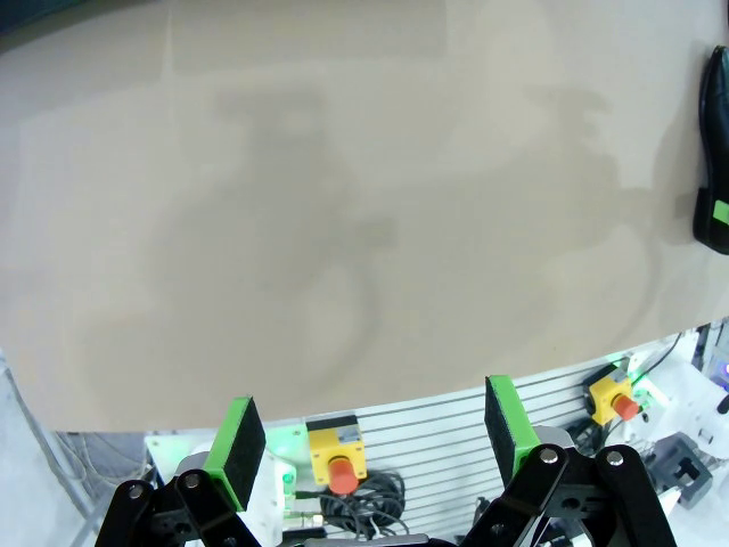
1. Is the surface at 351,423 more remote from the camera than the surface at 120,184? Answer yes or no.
yes
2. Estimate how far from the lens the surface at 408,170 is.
I'd estimate 33.3cm.
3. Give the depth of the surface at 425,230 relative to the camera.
The surface at 425,230 sits about 35.4cm away.
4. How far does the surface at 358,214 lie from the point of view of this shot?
Roughly 33.7cm from the viewpoint.
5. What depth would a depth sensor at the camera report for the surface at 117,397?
About 34.7cm from the camera.
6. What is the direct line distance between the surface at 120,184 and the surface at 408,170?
Just about 23.8cm.
